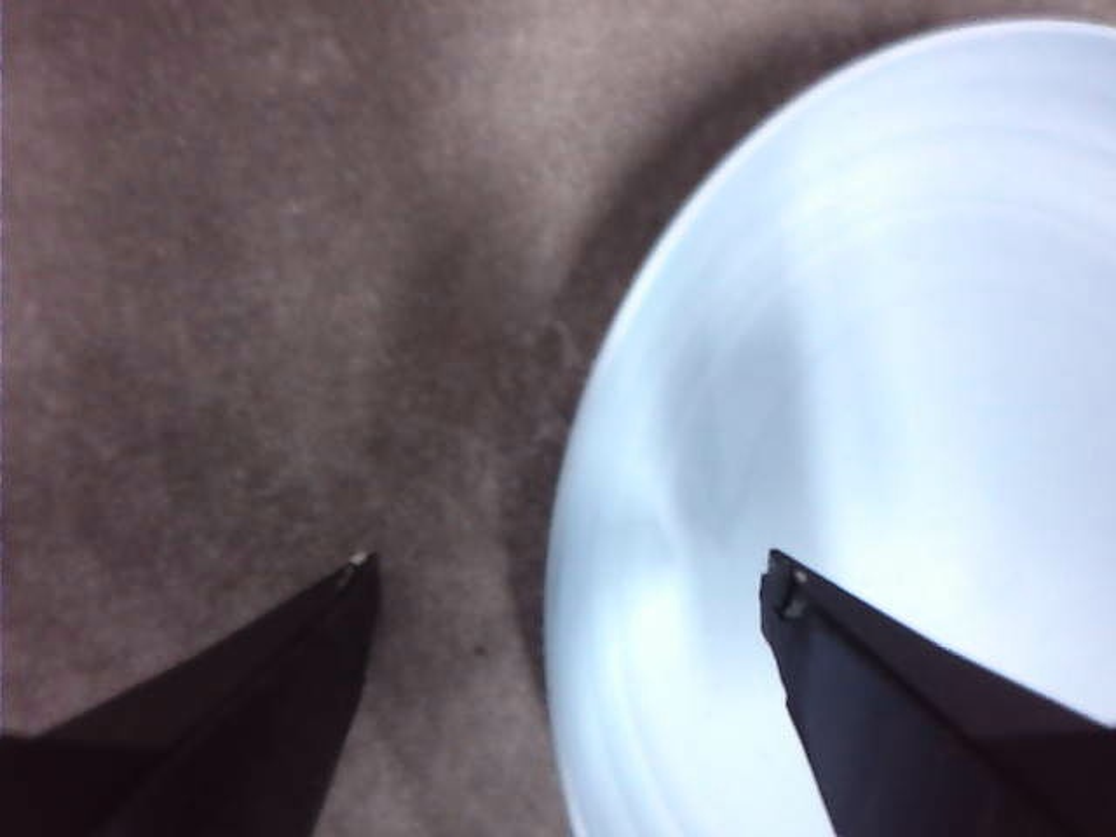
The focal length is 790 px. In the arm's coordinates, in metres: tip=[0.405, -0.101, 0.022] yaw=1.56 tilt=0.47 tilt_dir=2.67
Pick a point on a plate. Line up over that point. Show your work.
Plate: at (872, 403)
Spot straight below the gripper: (571, 579)
Error right in the picture ~ 0.064 m
Error up in the picture ~ 0.032 m
Picture right, in the arm's axes = (cos(yaw), sin(yaw)) = (cos(1.56), sin(1.56)) = (0.011, 1.000)
Picture up, in the arm's axes = (-sin(yaw), cos(yaw)) = (-1.000, 0.011)
Move = error right * picture right + error up * picture up = 0.064 * (0.011, 1.000) + 0.032 * (-1.000, 0.011) = (-0.031, 0.064) m
Goal = tip + move = (0.405, -0.101) + (-0.031, 0.064) = (0.374, -0.037) m
Length of the move = sqrt((-0.031)**2 + 0.064**2) = 0.071 m
Lined up before the move (within 0.02 m)? 0.071 >= 0.02, so no
